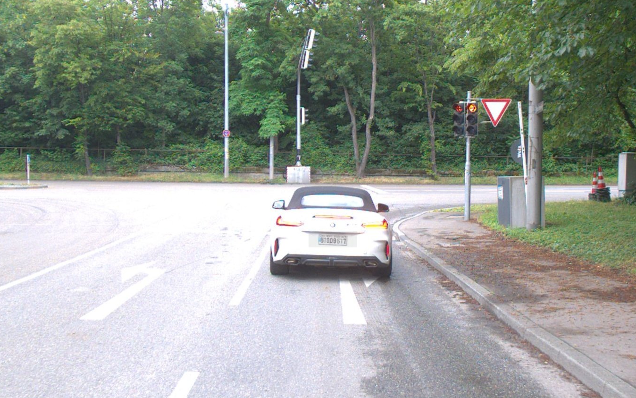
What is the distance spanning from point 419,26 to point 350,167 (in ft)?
30.3

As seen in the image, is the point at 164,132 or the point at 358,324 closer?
the point at 358,324

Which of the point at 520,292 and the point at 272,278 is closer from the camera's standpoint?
the point at 520,292

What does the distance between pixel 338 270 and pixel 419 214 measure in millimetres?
12192

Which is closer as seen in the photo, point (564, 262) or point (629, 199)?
point (564, 262)

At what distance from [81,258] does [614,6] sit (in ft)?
29.5

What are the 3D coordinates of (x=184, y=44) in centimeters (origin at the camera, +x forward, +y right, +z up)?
(4879, -851, 943)

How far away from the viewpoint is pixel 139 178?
1791 inches

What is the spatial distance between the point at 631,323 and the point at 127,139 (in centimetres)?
4450

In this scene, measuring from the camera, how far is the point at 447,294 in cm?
997

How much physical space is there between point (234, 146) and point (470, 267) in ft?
120

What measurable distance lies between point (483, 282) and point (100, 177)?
128ft

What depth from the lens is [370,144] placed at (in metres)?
46.0

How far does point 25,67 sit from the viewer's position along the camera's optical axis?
48604 mm

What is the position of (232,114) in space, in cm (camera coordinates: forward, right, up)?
(4878, -545, 515)

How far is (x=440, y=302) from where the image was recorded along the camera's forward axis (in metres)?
9.32

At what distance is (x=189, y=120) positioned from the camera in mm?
49530

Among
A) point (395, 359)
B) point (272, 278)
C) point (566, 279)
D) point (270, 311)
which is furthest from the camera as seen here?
point (272, 278)

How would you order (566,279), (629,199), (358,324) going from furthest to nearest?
1. (629,199)
2. (566,279)
3. (358,324)

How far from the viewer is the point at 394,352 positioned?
662 cm

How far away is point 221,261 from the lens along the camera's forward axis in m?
13.0

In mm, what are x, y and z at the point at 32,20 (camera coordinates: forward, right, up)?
(48640, -18058, 10744)

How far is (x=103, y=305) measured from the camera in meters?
8.73
